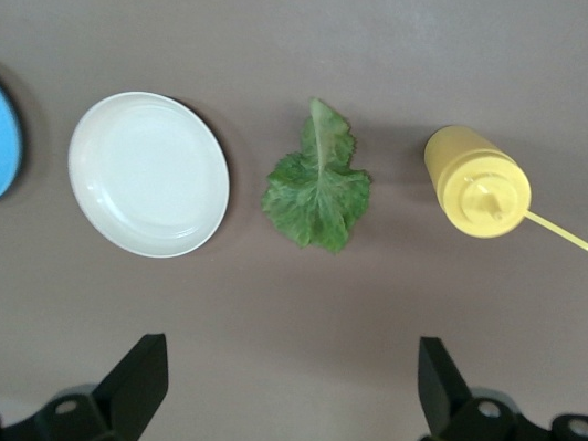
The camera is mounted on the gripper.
Q: Should you shift left or right to be lined up with the plate seen at <149, 178>?
A: Left.
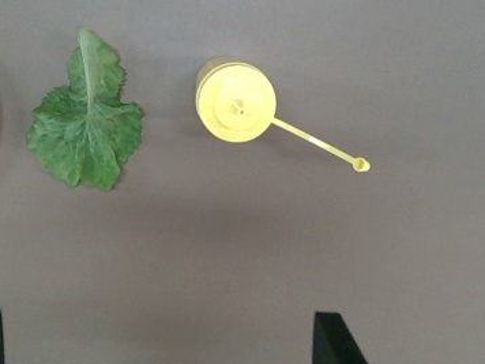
Q: Should you shift left or right to be lined up with the leaf seen at <83, 134>?
A: Left.
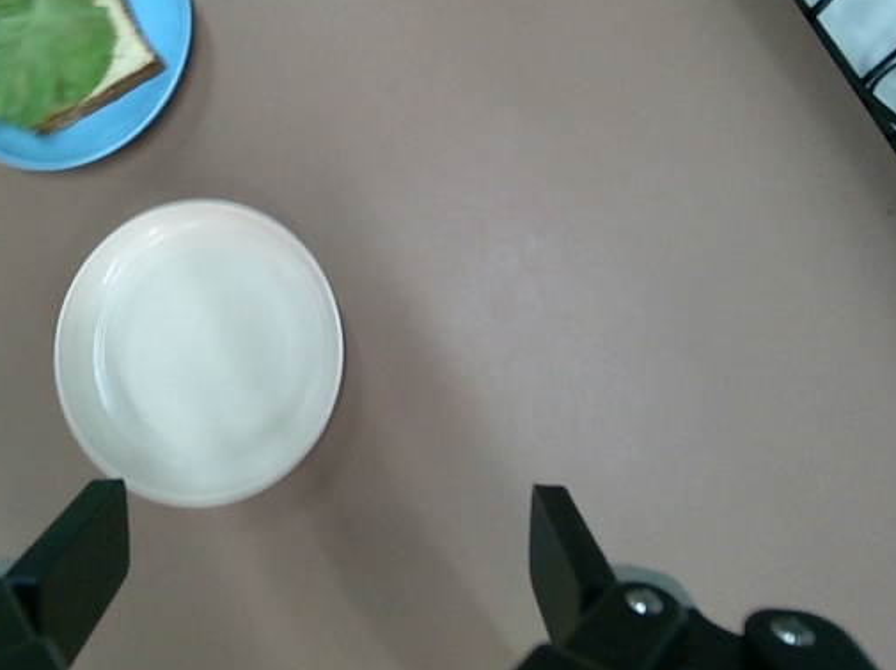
Q: Should you shift left or right to be lined up with the plate seen at <201, 346>?
A: Left.
